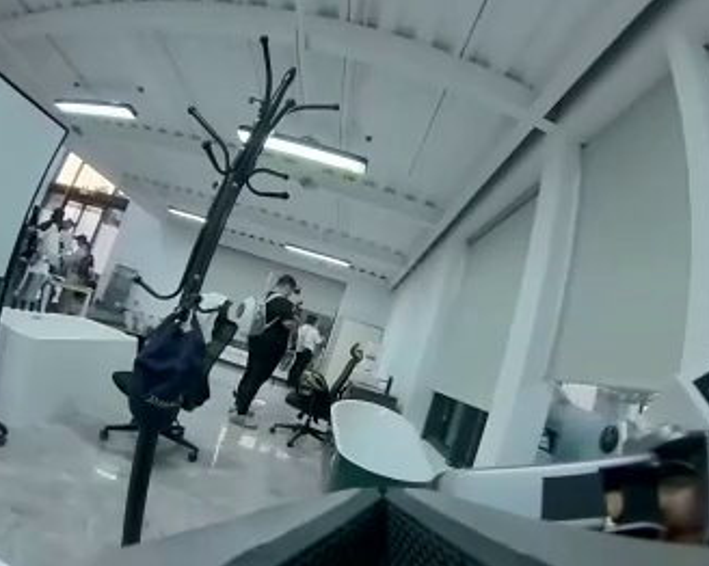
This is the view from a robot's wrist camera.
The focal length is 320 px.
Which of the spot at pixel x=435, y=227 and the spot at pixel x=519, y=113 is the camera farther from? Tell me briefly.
The spot at pixel x=435, y=227 is farther.
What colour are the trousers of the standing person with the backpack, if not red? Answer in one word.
Black
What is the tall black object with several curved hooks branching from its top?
It is a coat rack.
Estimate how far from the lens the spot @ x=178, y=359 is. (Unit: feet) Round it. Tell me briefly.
That's 2 ft.
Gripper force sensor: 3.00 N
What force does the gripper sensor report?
The gripper force sensor reports 3.00 N.
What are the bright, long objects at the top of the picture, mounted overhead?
Ceiling lights
